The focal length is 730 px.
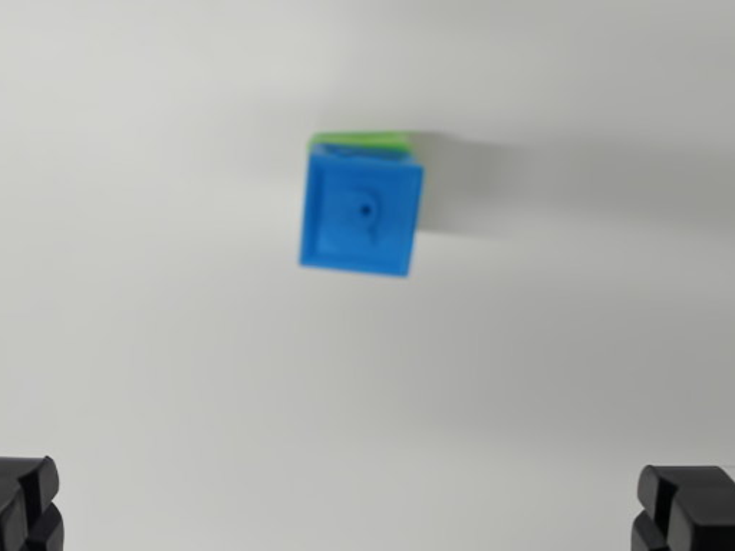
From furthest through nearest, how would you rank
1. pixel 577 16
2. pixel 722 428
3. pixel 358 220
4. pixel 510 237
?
pixel 722 428 → pixel 510 237 → pixel 577 16 → pixel 358 220

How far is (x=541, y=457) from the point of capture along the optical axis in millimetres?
488

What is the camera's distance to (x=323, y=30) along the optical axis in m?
0.41

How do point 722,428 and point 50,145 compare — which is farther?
point 722,428

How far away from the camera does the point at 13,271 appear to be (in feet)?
1.48

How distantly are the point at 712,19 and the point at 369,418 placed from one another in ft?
1.03

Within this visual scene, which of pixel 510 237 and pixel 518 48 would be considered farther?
pixel 510 237

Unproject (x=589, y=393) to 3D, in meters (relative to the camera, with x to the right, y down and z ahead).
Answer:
(0.145, 0.077, 0.476)

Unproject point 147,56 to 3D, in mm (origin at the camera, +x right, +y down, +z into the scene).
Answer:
(-125, -125, 418)

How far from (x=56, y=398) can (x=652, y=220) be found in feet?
1.29

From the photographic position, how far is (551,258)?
0.45 metres

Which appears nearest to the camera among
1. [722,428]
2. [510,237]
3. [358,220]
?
[358,220]

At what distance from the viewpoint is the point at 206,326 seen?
1.517 ft

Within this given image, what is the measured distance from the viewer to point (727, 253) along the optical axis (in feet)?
1.48

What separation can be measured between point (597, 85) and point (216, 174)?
0.751 ft

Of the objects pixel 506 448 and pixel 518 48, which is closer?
pixel 518 48

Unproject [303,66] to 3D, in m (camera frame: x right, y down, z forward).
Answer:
(-0.037, -0.120, 0.420)

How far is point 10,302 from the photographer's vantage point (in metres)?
0.46

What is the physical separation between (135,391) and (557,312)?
10.91 inches

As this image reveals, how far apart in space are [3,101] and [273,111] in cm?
15.6

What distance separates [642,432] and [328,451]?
209 millimetres

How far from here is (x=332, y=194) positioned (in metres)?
0.34

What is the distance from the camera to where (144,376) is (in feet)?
1.55
